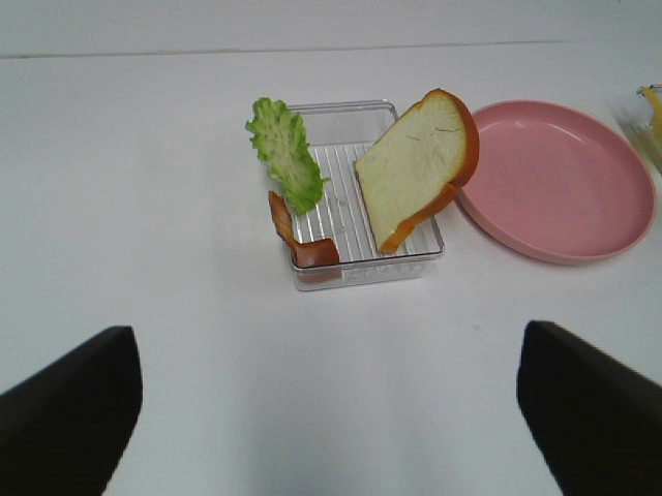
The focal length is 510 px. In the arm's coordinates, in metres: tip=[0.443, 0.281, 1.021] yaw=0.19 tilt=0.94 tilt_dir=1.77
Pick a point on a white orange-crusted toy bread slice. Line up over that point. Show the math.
White orange-crusted toy bread slice: at (414, 176)
Going straight down, the gripper lands at: (322, 494)
Gap right in the image ≈ 0.080 m
Gap up in the image ≈ 0.244 m
Image right, in the arm's axes = (cos(yaw), sin(yaw)) = (cos(0.19), sin(0.19)) = (0.982, 0.189)
Image up, in the arm's axes = (-sin(yaw), cos(yaw)) = (-0.189, 0.982)
Move = gap right × image right + gap up × image up = 0.080 × (0.982, 0.189) + 0.244 × (-0.189, 0.982) = (0.032, 0.255) m
New position = tip + move = (0.443, 0.281) + (0.032, 0.255) = (0.475, 0.536) m
Distance to move = √(0.032² + 0.255²) = 0.257 m
Lined up already (within 0.02 m)? 0.257 ≥ 0.02, so no
